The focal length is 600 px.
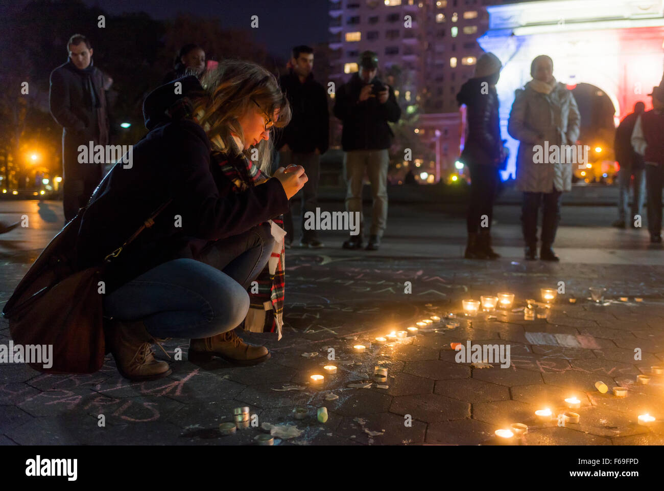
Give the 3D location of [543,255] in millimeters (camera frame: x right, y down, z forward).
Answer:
(2397, 113, 6828)

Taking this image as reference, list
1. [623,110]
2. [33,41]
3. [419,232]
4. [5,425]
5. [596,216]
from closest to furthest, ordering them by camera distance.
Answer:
[5,425] → [33,41] → [419,232] → [596,216] → [623,110]

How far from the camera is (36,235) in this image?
26.8 feet

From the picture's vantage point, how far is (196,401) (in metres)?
2.52

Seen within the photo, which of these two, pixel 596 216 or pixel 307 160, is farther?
pixel 596 216

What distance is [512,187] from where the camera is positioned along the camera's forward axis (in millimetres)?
18469

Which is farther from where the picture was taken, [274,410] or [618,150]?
[618,150]

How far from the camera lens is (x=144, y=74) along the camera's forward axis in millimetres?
28188

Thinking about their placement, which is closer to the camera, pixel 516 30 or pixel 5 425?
pixel 5 425

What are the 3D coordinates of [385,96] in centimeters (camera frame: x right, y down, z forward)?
(65, -180, 729)

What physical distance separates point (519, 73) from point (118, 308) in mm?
24765

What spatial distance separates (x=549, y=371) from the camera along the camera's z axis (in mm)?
2992

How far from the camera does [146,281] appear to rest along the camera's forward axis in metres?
2.52

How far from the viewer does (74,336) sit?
93.7 inches

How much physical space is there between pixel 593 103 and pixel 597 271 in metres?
37.9

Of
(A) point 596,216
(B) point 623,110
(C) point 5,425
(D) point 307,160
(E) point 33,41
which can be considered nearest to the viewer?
(C) point 5,425

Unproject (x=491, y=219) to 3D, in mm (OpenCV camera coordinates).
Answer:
(1841, -303, 6941)

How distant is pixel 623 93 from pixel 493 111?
813 inches

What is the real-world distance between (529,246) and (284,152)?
314cm

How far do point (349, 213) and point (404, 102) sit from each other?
4174cm

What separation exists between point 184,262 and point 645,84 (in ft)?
86.6

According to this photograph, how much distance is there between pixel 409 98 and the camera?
160 feet

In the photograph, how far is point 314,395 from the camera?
8.62 feet
